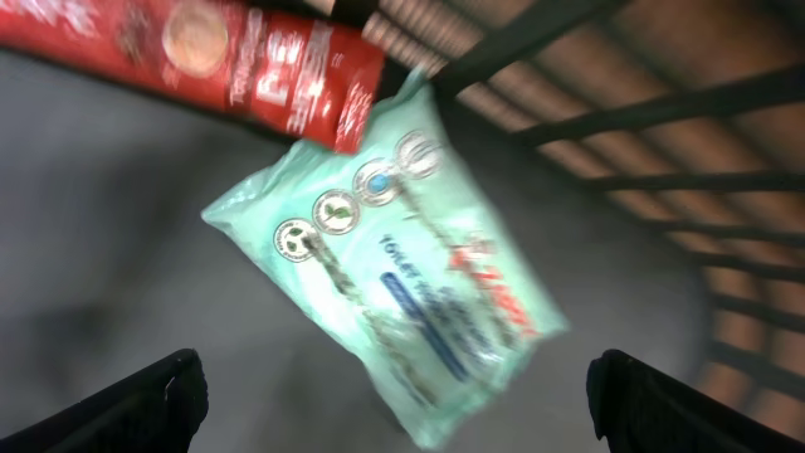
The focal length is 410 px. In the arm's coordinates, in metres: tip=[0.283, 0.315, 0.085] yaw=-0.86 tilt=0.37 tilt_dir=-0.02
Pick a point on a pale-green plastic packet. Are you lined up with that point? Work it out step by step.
Pale-green plastic packet: pixel (370, 230)
Spot straight below the gripper: (369, 307)
Offset right in the picture: about 0.000 m
Offset up in the picture: about 0.026 m
Picture right, in the arm's axes = (cos(yaw), sin(yaw)) = (cos(-0.86), sin(-0.86)) = (0.652, -0.758)
Picture up, in the arm's axes = (-sin(yaw), cos(yaw)) = (0.758, 0.652)
Move = offset right * picture right + offset up * picture up = 0.000 * (0.652, -0.758) + 0.026 * (0.758, 0.652) = (0.020, 0.017) m
Target = tip + move = (0.283, 0.315) + (0.020, 0.017) = (0.303, 0.332) m
Length of the move = sqrt(0.020^2 + 0.017^2) = 0.026 m
Lined up (within 0.02 m)? 0.026 >= 0.02, so no
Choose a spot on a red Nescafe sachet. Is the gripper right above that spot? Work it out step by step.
Red Nescafe sachet: pixel (281, 68)
Spot straight below the gripper: (369, 307)
Offset right in the picture: about -0.025 m
Offset up in the picture: about 0.073 m
Picture right, in the arm's axes = (cos(yaw), sin(yaw)) = (cos(-0.86), sin(-0.86)) = (0.652, -0.758)
Picture up, in the arm's axes = (-sin(yaw), cos(yaw)) = (0.758, 0.652)
Move = offset right * picture right + offset up * picture up = -0.025 * (0.652, -0.758) + 0.073 * (0.758, 0.652) = (0.039, 0.067) m
Target = tip + move = (0.283, 0.315) + (0.039, 0.067) = (0.322, 0.382) m
Length of the move = sqrt(0.039^2 + 0.067^2) = 0.078 m
Lined up (within 0.02 m)? 0.078 >= 0.02, so no
